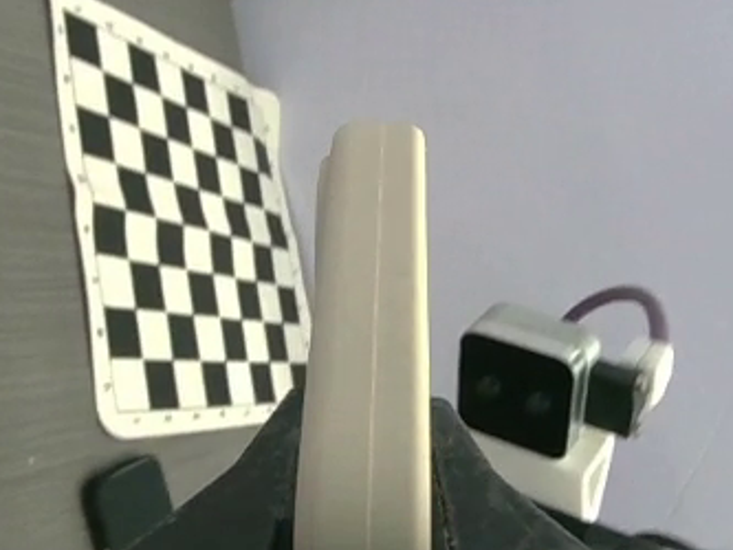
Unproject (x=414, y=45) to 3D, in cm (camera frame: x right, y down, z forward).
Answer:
(4.7, -22.2, 92.4)

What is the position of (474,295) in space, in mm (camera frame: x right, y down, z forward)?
(102, 20, 898)

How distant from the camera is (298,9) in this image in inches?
38.22

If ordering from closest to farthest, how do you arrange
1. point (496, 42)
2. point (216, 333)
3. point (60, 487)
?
point (60, 487), point (216, 333), point (496, 42)

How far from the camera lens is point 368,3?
0.94m

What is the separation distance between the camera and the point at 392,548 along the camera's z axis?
0.09 m

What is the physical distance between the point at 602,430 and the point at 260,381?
21.94 inches

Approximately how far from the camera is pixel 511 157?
2.907 ft

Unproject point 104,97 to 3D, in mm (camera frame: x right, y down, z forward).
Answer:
(-198, -134, 724)

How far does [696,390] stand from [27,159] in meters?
0.57

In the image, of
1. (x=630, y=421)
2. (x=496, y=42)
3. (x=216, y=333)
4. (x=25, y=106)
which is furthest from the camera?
(x=496, y=42)

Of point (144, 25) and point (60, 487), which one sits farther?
point (144, 25)

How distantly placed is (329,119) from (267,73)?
0.09m

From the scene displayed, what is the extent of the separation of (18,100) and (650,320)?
533 millimetres

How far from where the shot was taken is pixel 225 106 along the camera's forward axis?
0.90 metres

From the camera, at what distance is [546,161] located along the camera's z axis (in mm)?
874

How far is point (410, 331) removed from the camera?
0.10 meters

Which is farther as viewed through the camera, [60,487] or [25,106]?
[25,106]

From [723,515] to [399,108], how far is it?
1.562 feet

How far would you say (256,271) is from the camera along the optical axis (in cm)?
87.7

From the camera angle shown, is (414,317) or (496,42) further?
(496,42)

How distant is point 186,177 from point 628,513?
0.49 metres

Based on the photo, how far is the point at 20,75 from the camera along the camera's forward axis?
0.64 metres
